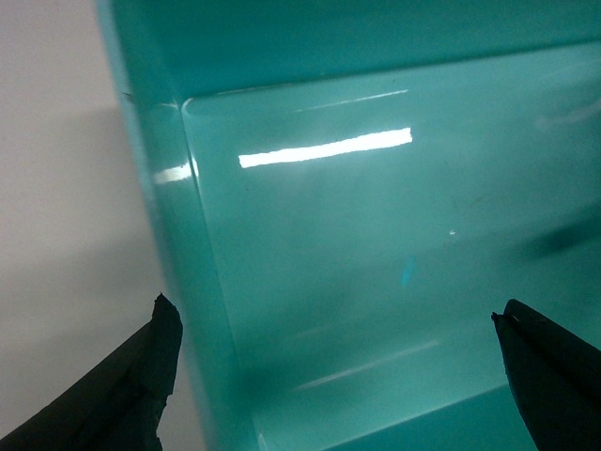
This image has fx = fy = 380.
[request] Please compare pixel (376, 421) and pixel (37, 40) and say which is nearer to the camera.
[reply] pixel (37, 40)
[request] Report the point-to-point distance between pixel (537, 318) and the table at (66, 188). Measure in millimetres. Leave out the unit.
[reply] 203
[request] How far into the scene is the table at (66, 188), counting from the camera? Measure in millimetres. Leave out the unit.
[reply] 186
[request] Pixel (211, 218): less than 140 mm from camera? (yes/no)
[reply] No
